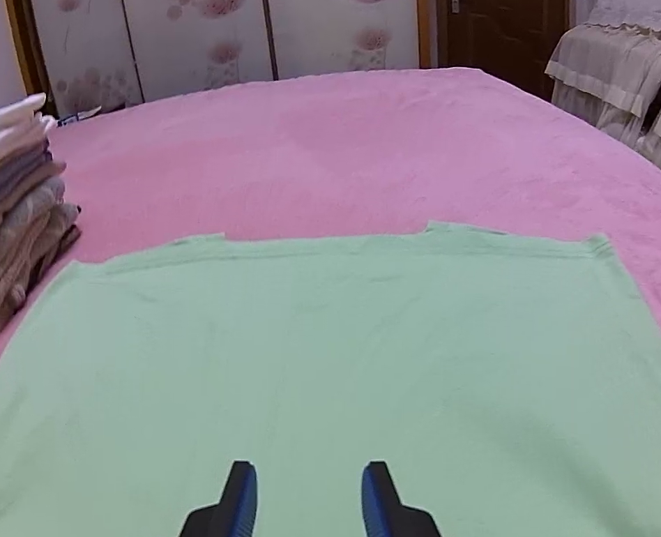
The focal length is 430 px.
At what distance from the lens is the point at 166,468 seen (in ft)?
0.597

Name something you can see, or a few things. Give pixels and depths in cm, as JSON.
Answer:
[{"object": "green garment", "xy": [307, 404], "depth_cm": 21.2}]

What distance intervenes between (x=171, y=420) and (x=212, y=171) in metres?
0.411

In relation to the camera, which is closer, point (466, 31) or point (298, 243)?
point (298, 243)

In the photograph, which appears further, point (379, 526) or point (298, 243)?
point (298, 243)

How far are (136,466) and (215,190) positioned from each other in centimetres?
36.0

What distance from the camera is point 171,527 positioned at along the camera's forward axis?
0.508 feet

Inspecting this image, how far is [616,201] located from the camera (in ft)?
1.321

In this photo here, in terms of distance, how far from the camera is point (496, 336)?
0.242 metres

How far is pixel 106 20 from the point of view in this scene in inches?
68.62

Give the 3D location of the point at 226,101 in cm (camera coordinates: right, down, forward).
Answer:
(-26.8, -46.3, 107.6)

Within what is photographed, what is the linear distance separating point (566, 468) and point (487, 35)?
281.8 centimetres

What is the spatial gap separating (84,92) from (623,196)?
96.69 inches

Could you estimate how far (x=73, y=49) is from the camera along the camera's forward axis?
71.44 inches

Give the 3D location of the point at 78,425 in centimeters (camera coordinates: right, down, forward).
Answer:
(-14.8, 8.5, 20.6)

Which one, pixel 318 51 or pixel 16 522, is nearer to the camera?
pixel 16 522

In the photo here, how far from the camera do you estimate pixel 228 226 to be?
39.9cm

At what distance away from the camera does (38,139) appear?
0.365 m
